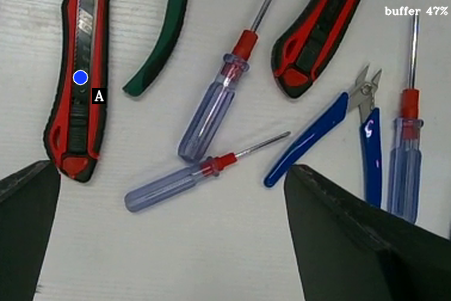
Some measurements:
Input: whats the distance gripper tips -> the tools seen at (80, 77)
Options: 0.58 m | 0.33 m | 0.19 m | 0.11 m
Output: 0.19 m
